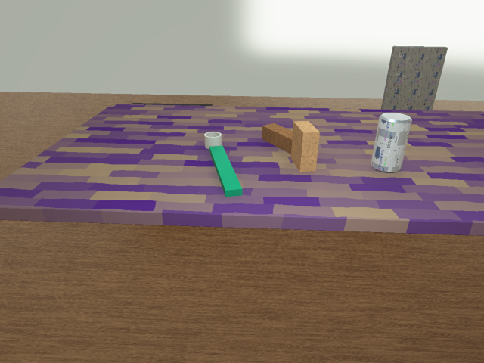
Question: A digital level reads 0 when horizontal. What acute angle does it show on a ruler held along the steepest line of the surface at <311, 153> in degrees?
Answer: 90

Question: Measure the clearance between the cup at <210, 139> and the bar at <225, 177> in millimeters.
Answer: 14

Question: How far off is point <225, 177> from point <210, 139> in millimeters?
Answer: 198

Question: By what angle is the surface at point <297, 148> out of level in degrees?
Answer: 90

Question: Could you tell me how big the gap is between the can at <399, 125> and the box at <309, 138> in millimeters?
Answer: 134

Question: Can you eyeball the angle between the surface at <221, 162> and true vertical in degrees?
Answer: 90

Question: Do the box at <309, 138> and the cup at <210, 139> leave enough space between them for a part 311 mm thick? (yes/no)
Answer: no

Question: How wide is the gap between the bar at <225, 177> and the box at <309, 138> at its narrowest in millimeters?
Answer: 149

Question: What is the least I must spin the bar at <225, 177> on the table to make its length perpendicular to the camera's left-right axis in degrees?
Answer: 12

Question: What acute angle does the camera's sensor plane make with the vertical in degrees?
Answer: 27

